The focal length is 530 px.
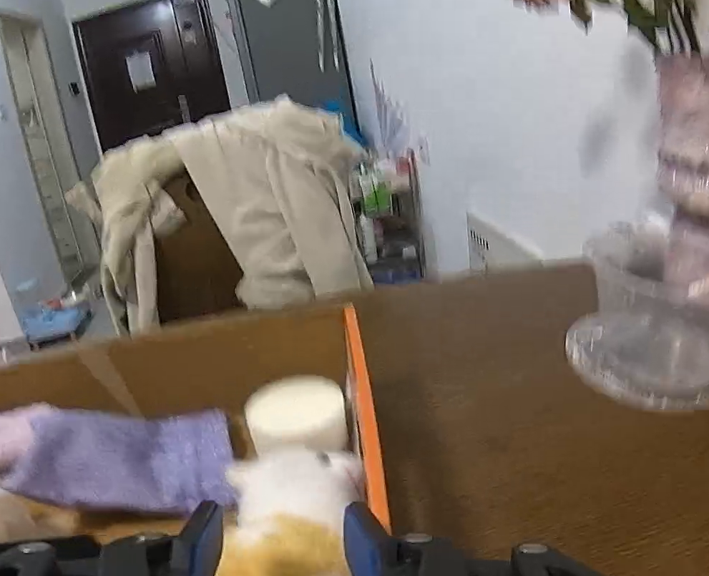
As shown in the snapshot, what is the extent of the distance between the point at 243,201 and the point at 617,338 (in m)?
0.782

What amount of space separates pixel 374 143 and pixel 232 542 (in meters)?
2.465

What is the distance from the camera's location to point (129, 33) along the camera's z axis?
3925 mm

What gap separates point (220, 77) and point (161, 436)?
446.4 centimetres

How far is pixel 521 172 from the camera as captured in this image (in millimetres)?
1069

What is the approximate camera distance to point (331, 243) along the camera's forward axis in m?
0.994

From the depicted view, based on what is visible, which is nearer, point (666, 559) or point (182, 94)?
point (666, 559)

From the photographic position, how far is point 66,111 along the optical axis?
11.757 feet

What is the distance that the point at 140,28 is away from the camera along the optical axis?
393.0 cm

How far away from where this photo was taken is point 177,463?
11.35 inches

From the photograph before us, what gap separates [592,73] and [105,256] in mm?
922

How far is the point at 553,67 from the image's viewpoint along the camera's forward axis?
83.4 centimetres

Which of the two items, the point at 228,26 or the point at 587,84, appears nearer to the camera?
the point at 587,84

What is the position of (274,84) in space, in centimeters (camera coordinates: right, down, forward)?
(-40.2, -112.9, 275.8)

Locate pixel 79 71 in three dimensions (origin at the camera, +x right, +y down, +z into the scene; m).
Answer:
(-2.269, -2.008, 3.933)

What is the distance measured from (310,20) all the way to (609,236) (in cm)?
268.6

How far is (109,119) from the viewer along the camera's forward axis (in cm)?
415.1

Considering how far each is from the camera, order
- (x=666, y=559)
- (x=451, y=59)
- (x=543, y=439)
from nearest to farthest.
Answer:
(x=666, y=559), (x=543, y=439), (x=451, y=59)

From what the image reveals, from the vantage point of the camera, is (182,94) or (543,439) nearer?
(543,439)

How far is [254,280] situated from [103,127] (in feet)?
13.068

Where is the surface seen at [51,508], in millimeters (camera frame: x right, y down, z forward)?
(-191, 134, 275)

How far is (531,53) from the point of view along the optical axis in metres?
0.889

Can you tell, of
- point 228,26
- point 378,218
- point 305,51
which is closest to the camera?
point 378,218
